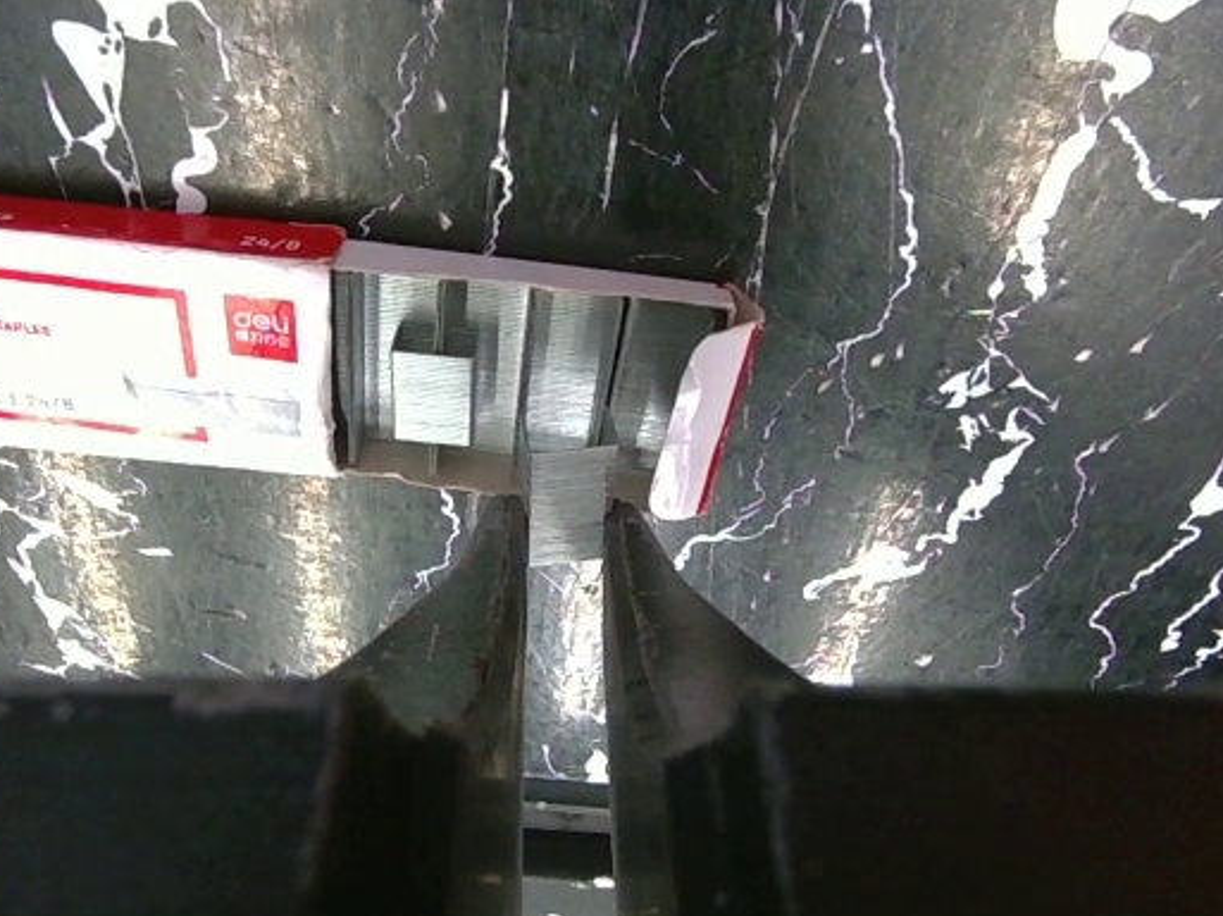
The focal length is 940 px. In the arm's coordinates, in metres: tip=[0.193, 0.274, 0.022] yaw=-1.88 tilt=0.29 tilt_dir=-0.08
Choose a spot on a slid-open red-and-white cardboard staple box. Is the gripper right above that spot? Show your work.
Slid-open red-and-white cardboard staple box: at (79, 327)
Where the gripper would land: (573, 529)
Error right in the picture ≈ -0.070 m
Error up in the picture ≈ 0.035 m
Picture right, in the arm's axes = (cos(yaw), sin(yaw)) = (cos(-1.88), sin(-1.88)) = (-0.304, -0.953)
Picture up, in the arm's axes = (-sin(yaw), cos(yaw)) = (0.953, -0.304)
Move = error right × picture right + error up × picture up = -0.070 × (-0.304, -0.953) + 0.035 × (0.953, -0.304) = (0.055, 0.056) m
New position = tip + move = (0.193, 0.274) + (0.055, 0.056) = (0.248, 0.330) m
Length of the move = √(0.055² + 0.056²) = 0.078 m
Lined up (within 0.02 m)? 0.078 ≥ 0.02, so no
